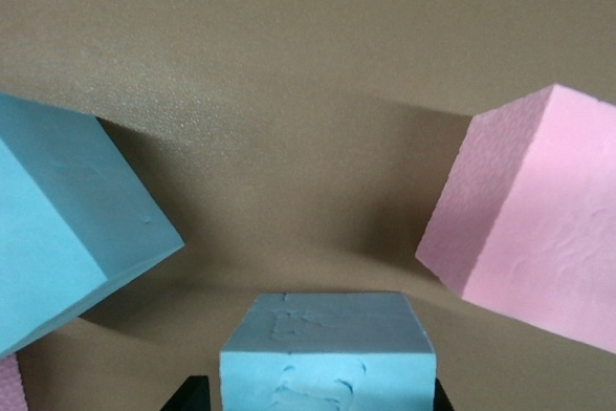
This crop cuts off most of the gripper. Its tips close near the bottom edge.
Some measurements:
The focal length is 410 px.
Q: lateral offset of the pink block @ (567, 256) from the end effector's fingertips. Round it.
My estimate is 7 centimetres to the right.
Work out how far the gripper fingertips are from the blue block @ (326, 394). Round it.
6 centimetres from the fingertips.
